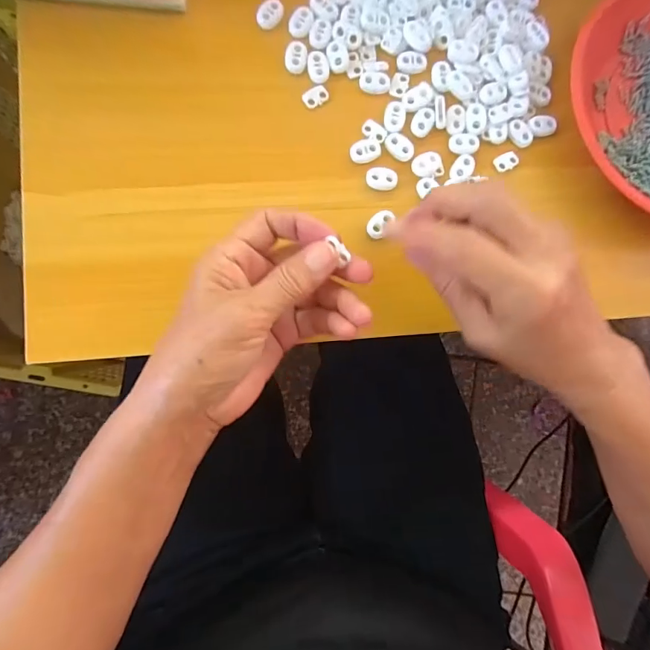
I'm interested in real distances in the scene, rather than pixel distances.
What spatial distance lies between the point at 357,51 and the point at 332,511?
38.9cm

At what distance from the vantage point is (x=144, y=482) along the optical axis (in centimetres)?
22.5

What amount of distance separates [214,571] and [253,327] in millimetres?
259

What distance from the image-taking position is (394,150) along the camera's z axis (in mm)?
305

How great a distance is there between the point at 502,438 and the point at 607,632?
37.1 centimetres

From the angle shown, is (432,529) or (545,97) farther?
(432,529)

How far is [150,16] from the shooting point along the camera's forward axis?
0.296m

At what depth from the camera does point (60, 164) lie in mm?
285

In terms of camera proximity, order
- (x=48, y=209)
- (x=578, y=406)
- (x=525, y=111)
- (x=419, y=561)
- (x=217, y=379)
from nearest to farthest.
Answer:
(x=217, y=379), (x=578, y=406), (x=48, y=209), (x=525, y=111), (x=419, y=561)

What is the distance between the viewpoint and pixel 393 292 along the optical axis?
280mm

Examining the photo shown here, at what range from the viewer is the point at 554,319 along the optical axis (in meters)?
0.206

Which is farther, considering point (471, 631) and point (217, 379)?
point (471, 631)

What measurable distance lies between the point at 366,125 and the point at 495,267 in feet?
0.532

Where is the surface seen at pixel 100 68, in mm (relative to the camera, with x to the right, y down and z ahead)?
(-151, -174, 290)

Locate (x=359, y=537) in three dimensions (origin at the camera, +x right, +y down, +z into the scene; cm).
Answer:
(3.2, 19.5, 38.9)

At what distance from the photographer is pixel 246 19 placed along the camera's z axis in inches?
12.02

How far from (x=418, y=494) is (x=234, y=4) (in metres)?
0.431

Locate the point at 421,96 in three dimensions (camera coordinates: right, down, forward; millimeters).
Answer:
(70, -166, 305)

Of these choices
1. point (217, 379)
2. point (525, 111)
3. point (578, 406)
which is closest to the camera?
point (217, 379)

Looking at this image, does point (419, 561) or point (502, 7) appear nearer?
point (502, 7)

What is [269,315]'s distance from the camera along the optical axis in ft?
0.724

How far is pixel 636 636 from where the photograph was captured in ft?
1.544

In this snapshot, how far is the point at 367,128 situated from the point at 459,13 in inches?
4.32
